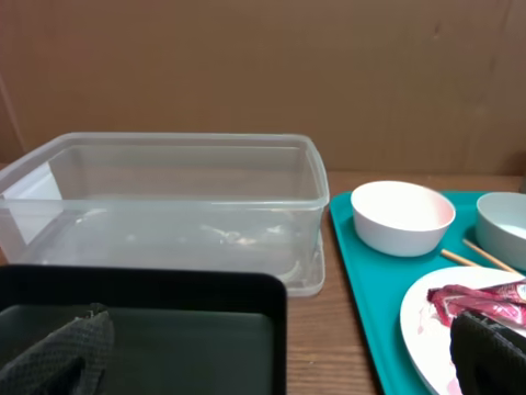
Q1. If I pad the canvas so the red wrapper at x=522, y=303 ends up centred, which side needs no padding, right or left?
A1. Left.

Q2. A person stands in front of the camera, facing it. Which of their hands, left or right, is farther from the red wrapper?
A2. Right.

